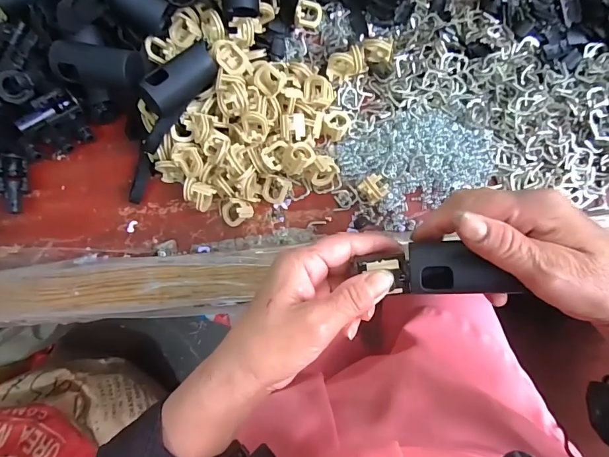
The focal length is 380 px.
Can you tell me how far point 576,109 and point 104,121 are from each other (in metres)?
0.414

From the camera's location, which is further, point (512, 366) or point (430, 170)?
point (512, 366)

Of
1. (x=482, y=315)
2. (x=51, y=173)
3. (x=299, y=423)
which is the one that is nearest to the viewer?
(x=299, y=423)

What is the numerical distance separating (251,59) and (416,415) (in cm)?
32.2

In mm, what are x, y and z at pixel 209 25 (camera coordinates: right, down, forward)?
(-85, -180, 338)

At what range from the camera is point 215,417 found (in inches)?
8.18

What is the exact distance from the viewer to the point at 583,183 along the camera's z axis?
318mm

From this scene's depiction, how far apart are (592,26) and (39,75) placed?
0.472 m

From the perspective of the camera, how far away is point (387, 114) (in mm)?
343

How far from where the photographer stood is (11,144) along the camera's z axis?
0.350 m

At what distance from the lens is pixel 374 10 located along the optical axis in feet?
1.140

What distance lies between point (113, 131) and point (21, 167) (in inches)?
3.52

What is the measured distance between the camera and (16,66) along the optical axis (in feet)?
1.056

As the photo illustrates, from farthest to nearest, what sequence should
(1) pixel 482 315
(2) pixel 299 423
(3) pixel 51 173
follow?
(1) pixel 482 315, (3) pixel 51 173, (2) pixel 299 423

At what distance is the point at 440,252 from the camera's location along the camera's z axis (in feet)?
0.701

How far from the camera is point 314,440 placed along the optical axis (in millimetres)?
280

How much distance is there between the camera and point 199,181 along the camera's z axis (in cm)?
33.5

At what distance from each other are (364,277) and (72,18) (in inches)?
11.38

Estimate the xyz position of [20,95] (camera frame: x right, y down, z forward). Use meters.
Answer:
(-0.245, -0.115, 0.328)

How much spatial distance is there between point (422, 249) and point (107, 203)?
0.944 feet

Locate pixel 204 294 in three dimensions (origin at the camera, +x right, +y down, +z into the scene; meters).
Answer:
(-0.085, 0.056, 0.323)

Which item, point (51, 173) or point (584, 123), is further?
point (51, 173)
